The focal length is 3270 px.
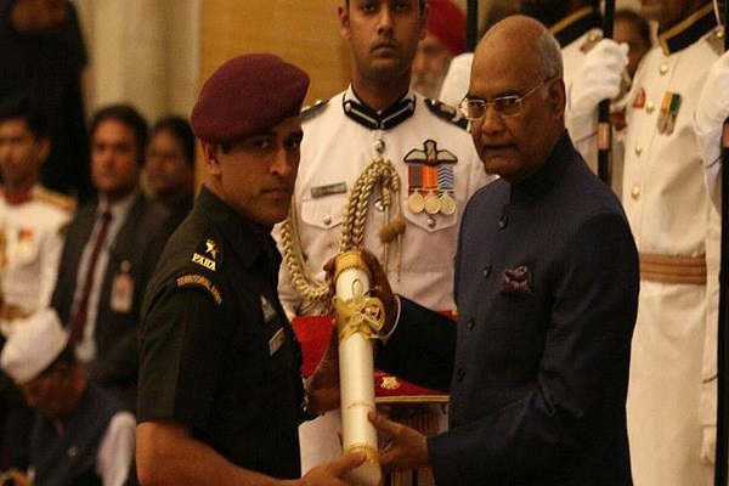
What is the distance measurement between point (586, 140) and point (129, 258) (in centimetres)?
257

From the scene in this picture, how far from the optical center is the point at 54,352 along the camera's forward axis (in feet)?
35.7

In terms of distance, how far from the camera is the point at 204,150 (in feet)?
19.6

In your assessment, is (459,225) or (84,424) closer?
(459,225)

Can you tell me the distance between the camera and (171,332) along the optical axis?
5592mm

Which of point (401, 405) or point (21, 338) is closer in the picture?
point (401, 405)

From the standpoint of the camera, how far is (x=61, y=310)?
39.1ft

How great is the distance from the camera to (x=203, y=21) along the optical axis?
10.3 metres

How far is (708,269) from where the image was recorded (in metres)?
8.66

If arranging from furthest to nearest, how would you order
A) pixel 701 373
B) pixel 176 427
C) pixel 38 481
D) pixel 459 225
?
pixel 38 481 → pixel 701 373 → pixel 459 225 → pixel 176 427

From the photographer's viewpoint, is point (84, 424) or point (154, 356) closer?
point (154, 356)

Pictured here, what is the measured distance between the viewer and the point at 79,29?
14.7 meters

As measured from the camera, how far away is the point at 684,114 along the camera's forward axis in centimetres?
894

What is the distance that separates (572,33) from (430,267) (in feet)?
8.93

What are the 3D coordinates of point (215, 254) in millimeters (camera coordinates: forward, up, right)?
(5781, -20, -263)

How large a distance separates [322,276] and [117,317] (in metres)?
4.16

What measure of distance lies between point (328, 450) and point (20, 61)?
681 cm

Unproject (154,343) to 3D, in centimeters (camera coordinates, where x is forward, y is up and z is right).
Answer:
(562, -17, -36)

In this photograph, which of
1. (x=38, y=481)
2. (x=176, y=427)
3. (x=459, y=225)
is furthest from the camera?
(x=38, y=481)

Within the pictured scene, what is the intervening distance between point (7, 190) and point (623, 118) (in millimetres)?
3945

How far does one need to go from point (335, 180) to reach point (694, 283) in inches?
62.7

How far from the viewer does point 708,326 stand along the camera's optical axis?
871cm

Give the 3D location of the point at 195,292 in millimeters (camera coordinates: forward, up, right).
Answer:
(5619, -85, -292)
